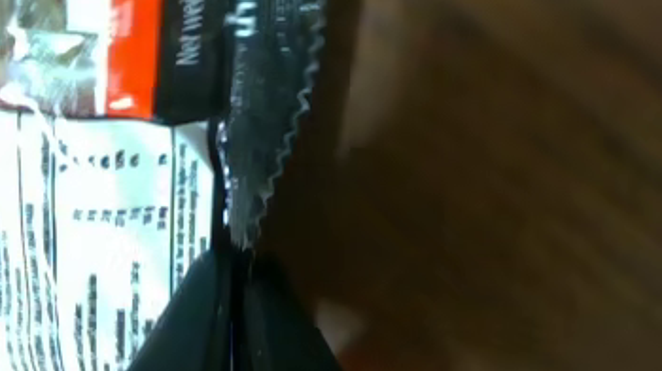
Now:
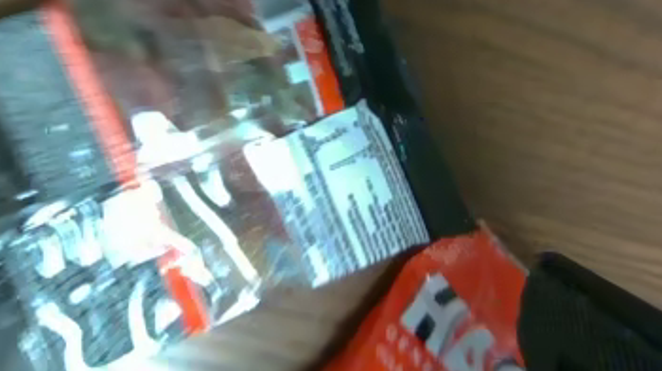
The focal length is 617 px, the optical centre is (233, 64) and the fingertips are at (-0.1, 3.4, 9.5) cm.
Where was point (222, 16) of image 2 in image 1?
out of view
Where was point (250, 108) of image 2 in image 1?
out of view
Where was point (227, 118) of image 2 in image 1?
out of view
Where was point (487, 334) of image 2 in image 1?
out of view
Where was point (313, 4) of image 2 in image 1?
out of view
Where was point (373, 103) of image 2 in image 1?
[216, 140]
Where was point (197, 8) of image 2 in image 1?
out of view
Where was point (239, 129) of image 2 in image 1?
out of view
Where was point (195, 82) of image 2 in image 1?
out of view
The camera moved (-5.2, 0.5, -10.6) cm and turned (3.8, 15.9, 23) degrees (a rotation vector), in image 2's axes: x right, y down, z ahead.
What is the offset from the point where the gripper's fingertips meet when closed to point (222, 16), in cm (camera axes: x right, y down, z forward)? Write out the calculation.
Same point in image 1: out of view, so can't triangulate
Estimated depth ≈ 18.2 cm
Right of the camera = (x − centre x) × depth ÷ focal length = (222 − 233) × 18.2 ÷ 617 = -0.3 cm
Down from the camera = (y − centre y) × depth ÷ focal length = (16 − 64) × 18.2 ÷ 617 = -1.4 cm
Offset = (right, down, depth) − fingertips = (-0.3, -1.4, 18.2) − (-0.1, 3.4, 9.5) = (-0.2, -4.8, 8.7) cm
Is that point where the fingertips would close? no
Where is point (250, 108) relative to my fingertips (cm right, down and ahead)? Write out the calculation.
Same point in image 1: out of view, so can't triangulate
Estimated depth ≈ 18.4 cm
Right of the camera = (x − centre x) × depth ÷ focal length = (250 − 233) × 18.4 ÷ 617 = 0.5 cm
Down from the camera = (y − centre y) × depth ÷ focal length = (108 − 64) × 18.4 ÷ 617 = 1.3 cm
Offset = (right, down, depth) − fingertips = (0.5, 1.3, 18.4) − (-0.1, 3.4, 9.5) = (0.6, -2.1, 8.9) cm
Is that point where the fingertips would close? no
